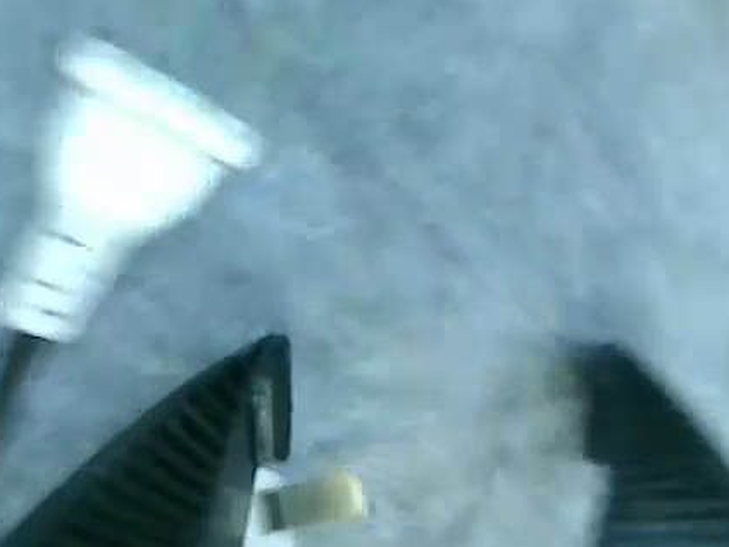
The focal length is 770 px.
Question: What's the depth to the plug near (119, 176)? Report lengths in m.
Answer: Its depth is about 0.107 metres.

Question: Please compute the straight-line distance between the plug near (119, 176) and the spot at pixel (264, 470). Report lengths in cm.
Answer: ~5.5 centimetres

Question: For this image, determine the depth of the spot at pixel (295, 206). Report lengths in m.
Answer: Around 0.115 metres.

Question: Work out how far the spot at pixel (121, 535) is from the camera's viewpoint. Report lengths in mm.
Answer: Roughly 87 millimetres from the viewpoint.

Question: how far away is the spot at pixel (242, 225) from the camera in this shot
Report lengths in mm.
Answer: 115 millimetres, roughly.

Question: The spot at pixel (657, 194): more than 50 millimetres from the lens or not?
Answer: Yes.

